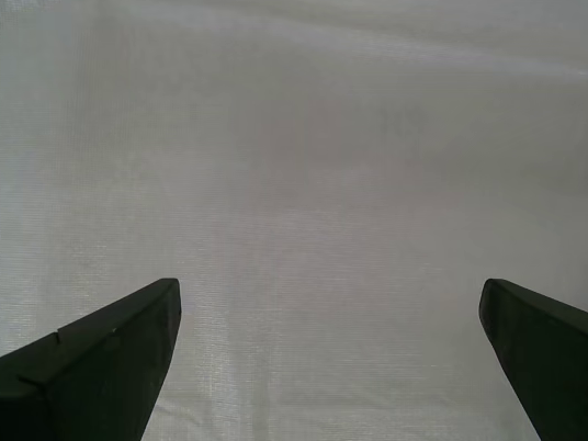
In camera coordinates, the point at column 375, row 111 has a depth of 22.6 centimeters.
The camera depth at the point at column 13, row 153 is 19.8 centimeters.
The distance between the lens and the point at column 269, row 307 is 20.7 centimeters.
Between the point at column 173, row 246 and the point at column 375, row 111, the distance is 12.3 centimeters.
Looking through the camera, the point at column 274, row 283 is about 20.8 centimeters away.
The straight-line distance between the point at column 325, row 330 and the point at column 269, row 307 is 3.0 centimeters.
The distance between the lens and the point at column 325, row 330 is 20.9 centimeters.
